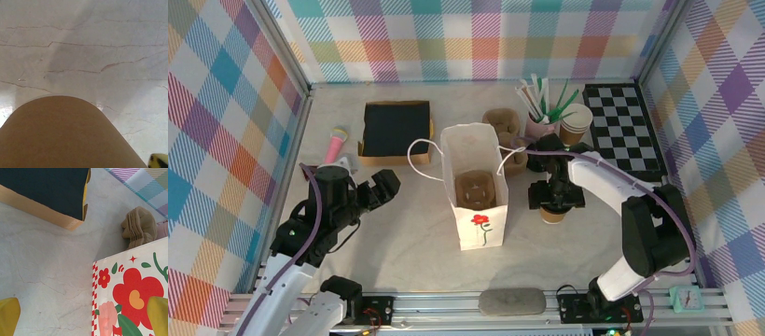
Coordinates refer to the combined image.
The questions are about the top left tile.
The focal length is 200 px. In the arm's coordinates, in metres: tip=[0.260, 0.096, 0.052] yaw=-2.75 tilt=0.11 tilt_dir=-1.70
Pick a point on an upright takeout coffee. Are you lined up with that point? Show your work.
Upright takeout coffee: at (57, 144)
Spot straight below the gripper: (53, 119)
Gap right in the image ≈ -0.001 m
Gap up in the image ≈ 0.024 m, ignoring height (the point only appears below the landing spot because of the viewpoint)
Image right, in the arm's axes = (cos(yaw), sin(yaw)) = (cos(-2.75), sin(-2.75)) = (-0.924, -0.382)
Image up, in the arm's axes = (-sin(yaw), cos(yaw)) = (0.382, -0.924)
Move = gap right * image right + gap up * image up = -0.001 * (-0.924, -0.382) + 0.024 * (0.382, -0.924) = (0.010, -0.022) m
Goal = tip + move = (0.260, 0.096) + (0.010, -0.022) = (0.270, 0.074) m
Distance to move = sqrt(0.010^2 + (-0.022)^2) = 0.024 m
Lined up (within 0.02 m)? 0.024 >= 0.02, so no
